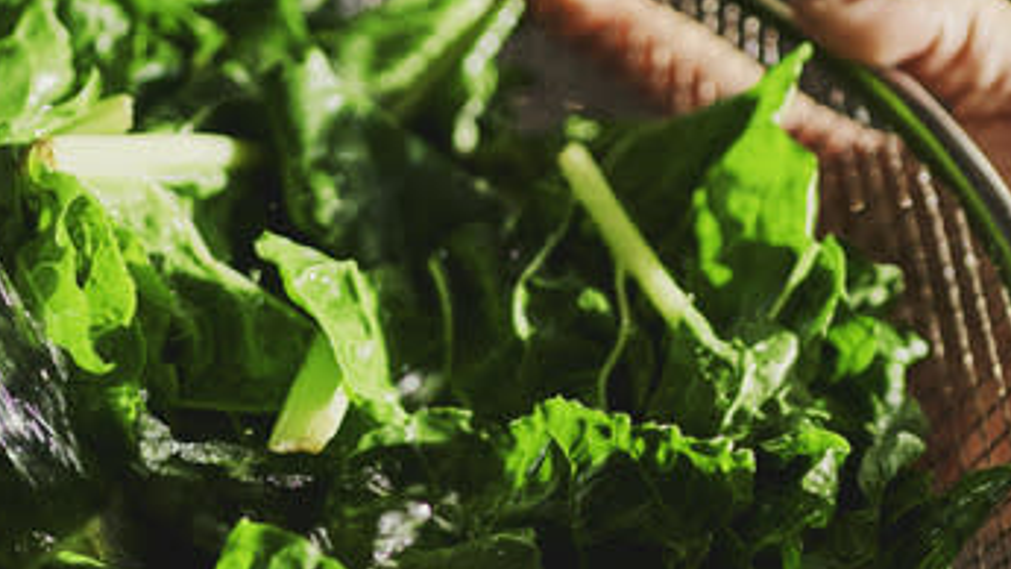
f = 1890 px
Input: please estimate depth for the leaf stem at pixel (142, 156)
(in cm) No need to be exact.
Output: Around 29 cm.
